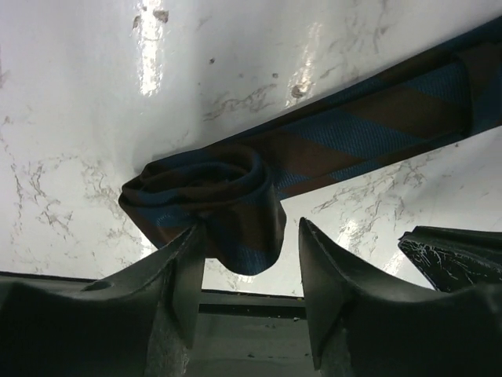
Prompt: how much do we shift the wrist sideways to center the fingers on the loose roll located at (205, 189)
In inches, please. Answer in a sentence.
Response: The left/right displacement of the loose roll located at (205, 189) relative to the tool tip is 0.8 in to the left.

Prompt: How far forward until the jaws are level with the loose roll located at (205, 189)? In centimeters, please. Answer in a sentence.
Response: Along the tool axis, the loose roll located at (205, 189) sits beyond the tool tip by 0.5 cm.

